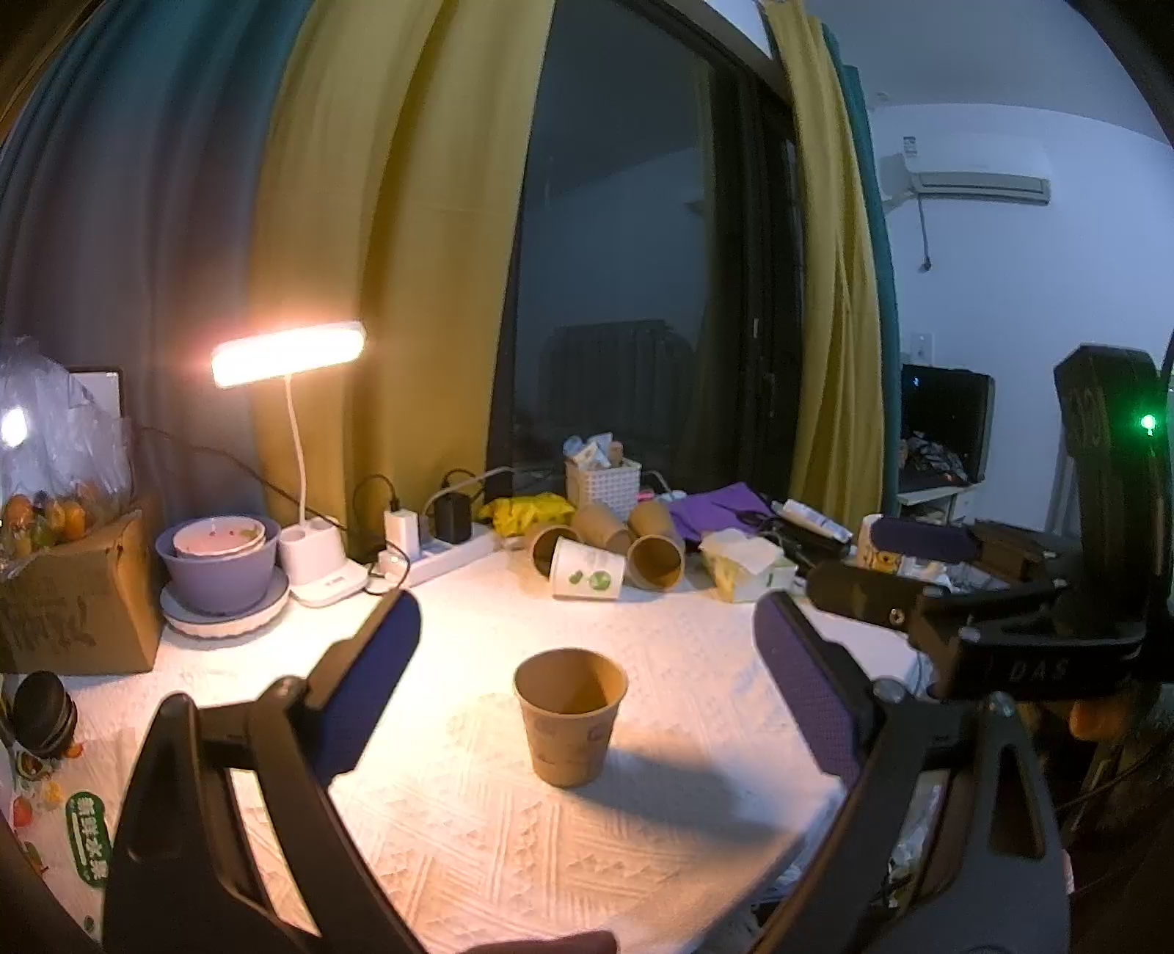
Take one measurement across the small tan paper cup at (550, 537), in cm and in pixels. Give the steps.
True size ~ 6.1 cm
Edges: (531, 560), (562, 524)
Size in the image = sqrt((562 - 531)**2 + (560 - 524)**2) = 48 px
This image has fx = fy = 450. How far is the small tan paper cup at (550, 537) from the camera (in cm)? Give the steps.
Depth = focal length * true size / size in the image = 450 * 6.1 / 48 = 57.2 cm
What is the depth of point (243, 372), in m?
0.307
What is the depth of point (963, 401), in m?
1.316
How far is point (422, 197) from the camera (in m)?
0.473
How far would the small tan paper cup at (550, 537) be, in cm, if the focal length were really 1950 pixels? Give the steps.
Depth = focal length * true size / size in the image = 1950 * 6.1 / 48 = 247.8 cm
